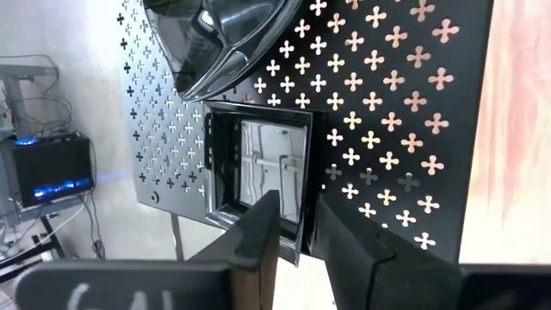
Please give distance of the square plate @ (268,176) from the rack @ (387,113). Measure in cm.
About 6.3 cm.
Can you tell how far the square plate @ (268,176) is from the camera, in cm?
About 14.0 cm.
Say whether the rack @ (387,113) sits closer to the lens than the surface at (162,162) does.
Yes.
